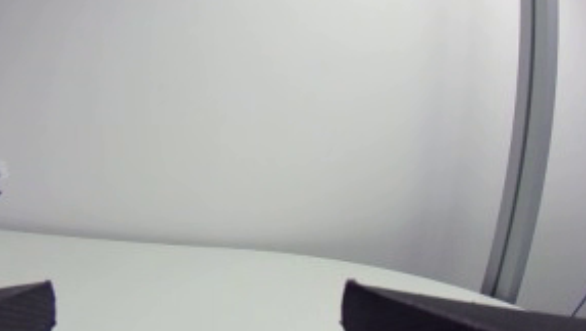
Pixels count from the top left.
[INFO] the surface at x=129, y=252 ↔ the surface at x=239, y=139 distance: 268 mm.
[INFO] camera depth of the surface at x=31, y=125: 701 mm.
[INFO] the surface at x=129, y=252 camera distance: 705 mm.
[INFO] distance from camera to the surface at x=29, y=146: 705 mm.
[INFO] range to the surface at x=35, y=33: 678 mm.
